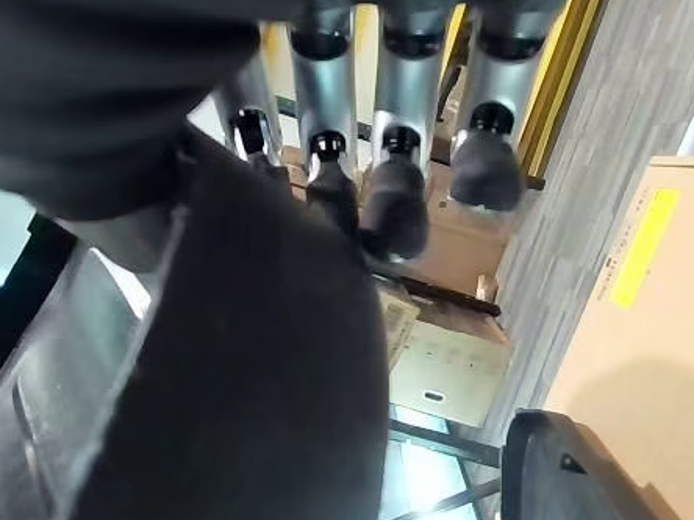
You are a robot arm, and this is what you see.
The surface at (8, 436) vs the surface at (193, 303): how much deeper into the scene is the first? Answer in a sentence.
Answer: With the surface at (193, 303) set to zero depth, the surface at (8, 436) sits at 3.6 cm.
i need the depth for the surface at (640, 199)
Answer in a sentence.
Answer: From the viewpoint of this photo, the surface at (640, 199) is 46.8 cm away.
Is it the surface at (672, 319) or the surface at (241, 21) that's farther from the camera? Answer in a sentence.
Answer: Comparing how far the surface at (672, 319) and the surface at (241, 21) are from the camera, the farther is the surface at (672, 319).
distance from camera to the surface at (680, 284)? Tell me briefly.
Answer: The depth at the surface at (680, 284) is 37.2 cm.
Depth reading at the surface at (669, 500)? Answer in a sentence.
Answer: The estimated depth of the surface at (669, 500) from the camera is 31.8 cm.
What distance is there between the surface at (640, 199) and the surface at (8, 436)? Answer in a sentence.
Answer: A straight line from the surface at (640, 199) to the surface at (8, 436) would be 51.0 cm long.
